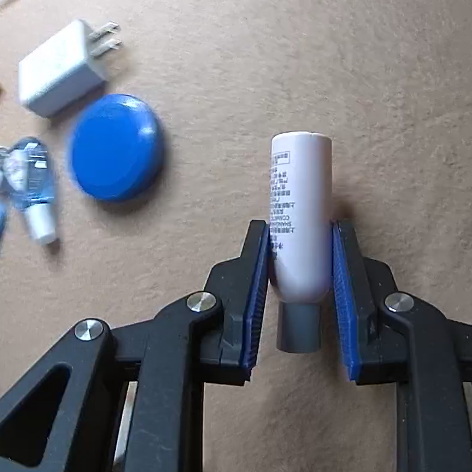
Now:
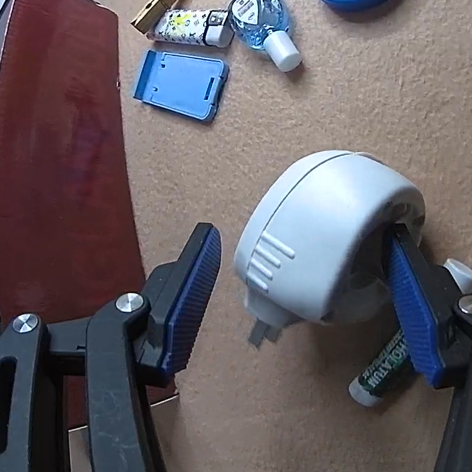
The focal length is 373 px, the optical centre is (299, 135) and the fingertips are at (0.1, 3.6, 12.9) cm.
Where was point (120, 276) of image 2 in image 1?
out of view
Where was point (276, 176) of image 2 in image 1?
[39, 337]
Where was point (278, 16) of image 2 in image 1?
[41, 186]
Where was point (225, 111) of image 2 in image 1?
[1, 258]
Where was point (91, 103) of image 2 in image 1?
out of view
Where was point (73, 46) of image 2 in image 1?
out of view
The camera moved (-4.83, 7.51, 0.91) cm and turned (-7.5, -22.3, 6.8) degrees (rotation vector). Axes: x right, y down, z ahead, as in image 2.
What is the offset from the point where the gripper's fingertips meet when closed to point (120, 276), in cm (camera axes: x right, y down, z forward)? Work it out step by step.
In image 1: out of view, so can't triangulate
Depth by eye ≈ 19.7 cm
Right of the camera ≈ -11.0 cm
Down from the camera ≈ 8.6 cm
From the fingertips = (right, down, depth) − fingertips = (-11.0, 8.6, 19.7) − (0.1, 3.6, 12.9) = (-11.1, 5.0, 6.8) cm
Between the fingers? no
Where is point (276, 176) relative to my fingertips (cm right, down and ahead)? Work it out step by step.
In image 1: (39, 337)
Lens distortion: too large to triangulate
Depth by eye ≈ 18.0 cm
Right of the camera = (x − centre x) × depth ÷ focal length = (276 − 299) × 18.0 ÷ 373 = -1.1 cm
Down from the camera = (y − centre y) × depth ÷ focal length = (176 − 135) × 18.0 ÷ 373 = 2.0 cm
From the fingertips = (right, down, depth) − fingertips = (-1.1, 2.0, 18.0) − (0.1, 3.6, 12.9) = (-1.2, -1.6, 5.1) cm
Between the fingers? no
